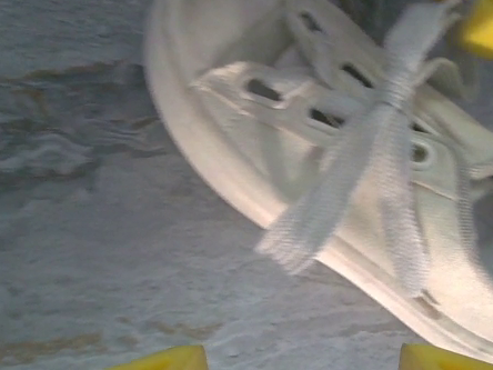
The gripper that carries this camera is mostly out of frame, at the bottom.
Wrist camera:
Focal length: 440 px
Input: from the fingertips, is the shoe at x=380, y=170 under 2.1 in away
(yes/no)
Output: No.
